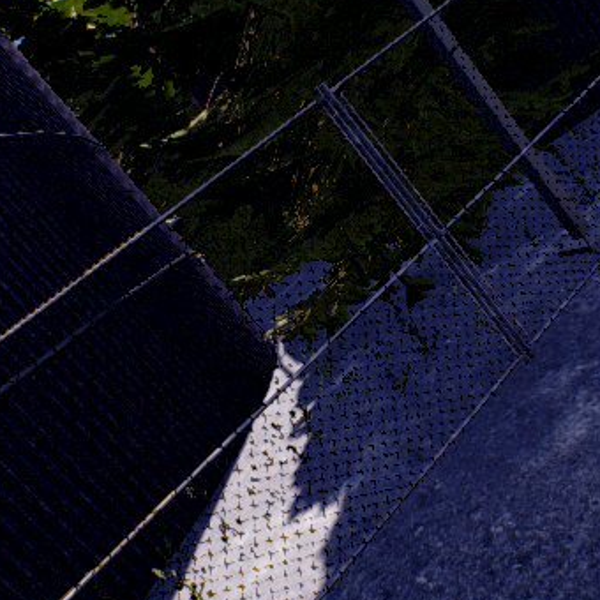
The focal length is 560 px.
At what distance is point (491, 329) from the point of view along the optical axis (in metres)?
6.30

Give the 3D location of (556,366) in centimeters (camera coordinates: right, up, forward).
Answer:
(227, -57, 483)

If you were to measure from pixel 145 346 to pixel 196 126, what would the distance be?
13.5 feet

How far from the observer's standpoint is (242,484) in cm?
794

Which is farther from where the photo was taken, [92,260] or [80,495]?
[92,260]

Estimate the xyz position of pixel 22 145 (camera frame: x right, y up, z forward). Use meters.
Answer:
(-4.41, 2.52, 9.32)

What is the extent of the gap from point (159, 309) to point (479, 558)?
22.9 feet

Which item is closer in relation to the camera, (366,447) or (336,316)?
(366,447)

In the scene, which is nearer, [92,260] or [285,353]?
[92,260]

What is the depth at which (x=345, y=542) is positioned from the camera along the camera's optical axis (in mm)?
5067

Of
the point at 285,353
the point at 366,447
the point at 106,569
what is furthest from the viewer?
the point at 285,353

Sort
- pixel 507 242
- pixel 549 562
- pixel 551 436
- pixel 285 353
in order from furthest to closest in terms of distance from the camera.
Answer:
pixel 285 353 > pixel 507 242 > pixel 551 436 > pixel 549 562

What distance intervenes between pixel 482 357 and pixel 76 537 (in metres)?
5.08

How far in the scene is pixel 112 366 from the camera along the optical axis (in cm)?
828

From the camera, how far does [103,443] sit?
7666 millimetres

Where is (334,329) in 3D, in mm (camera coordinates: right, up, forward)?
(600, -445, 9288)

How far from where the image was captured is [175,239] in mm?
12462

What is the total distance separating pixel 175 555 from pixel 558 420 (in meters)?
5.38

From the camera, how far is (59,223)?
8.91m

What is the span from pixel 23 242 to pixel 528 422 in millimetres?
7046

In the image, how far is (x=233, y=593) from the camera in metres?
5.76

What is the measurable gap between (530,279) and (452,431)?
8.62ft

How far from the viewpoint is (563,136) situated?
10.8m
